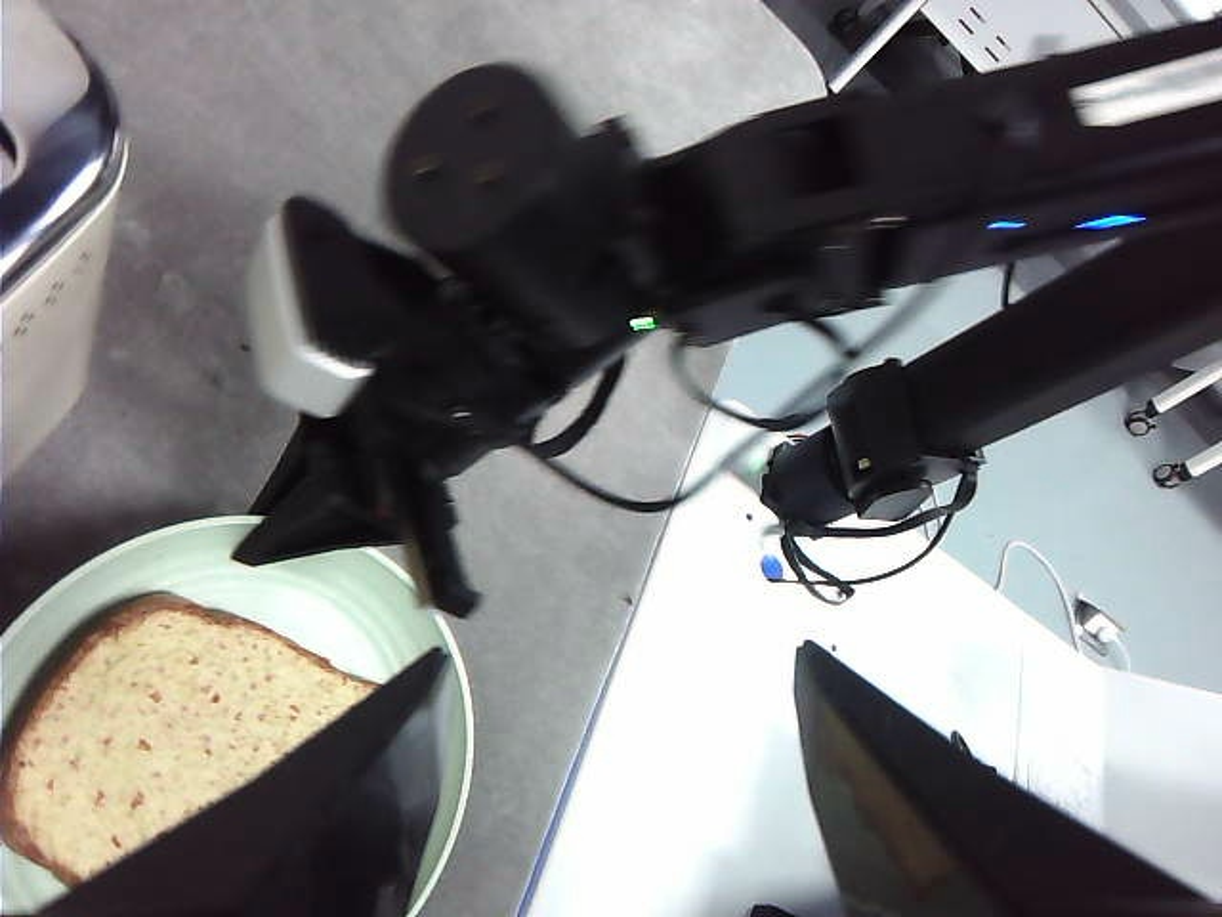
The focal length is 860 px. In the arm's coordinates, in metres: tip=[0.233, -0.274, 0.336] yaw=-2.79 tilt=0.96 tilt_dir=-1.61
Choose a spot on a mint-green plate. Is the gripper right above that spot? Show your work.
Mint-green plate: at (340, 602)
Where the gripper would land: (265, 848)
Error right in the image ≈ 0.012 m
Error up in the image ≈ 0.108 m
Image right, in the arm's axes = (cos(yaw), sin(yaw)) = (cos(-2.79), sin(-2.79)) = (-0.939, -0.344)
Image up, in the arm's axes = (-sin(yaw), cos(yaw)) = (0.344, -0.939)
Move = error right × image right + error up × image up = 0.012 × (-0.939, -0.344) + 0.108 × (0.344, -0.939) = (0.026, -0.106) m
Target = tip + move = (0.233, -0.274) + (0.026, -0.106) = (0.259, -0.380) m
Distance to move = √(0.026² + (-0.106)²) = 0.109 m
Lined up (within 0.02 m)? 0.109 ≥ 0.02, so no
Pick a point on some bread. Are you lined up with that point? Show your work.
Bread: at (180, 698)
Where the gripper would land: (265, 848)
Error right in the image ≈ -0.046 m
Error up in the image ≈ 0.053 m
Image right, in the arm's axes = (cos(yaw), sin(yaw)) = (cos(-2.79), sin(-2.79)) = (-0.939, -0.344)
Image up, in the arm's axes = (-sin(yaw), cos(yaw)) = (0.344, -0.939)
Move = error right × image right + error up × image up = -0.046 × (-0.939, -0.344) + 0.053 × (0.344, -0.939) = (0.061, -0.034) m
Target = tip + move = (0.233, -0.274) + (0.061, -0.034) = (0.294, -0.308) m
Distance to move = √(0.061² + (-0.034)²) = 0.070 m
Lined up (within 0.02 m)? 0.070 ≥ 0.02, so no
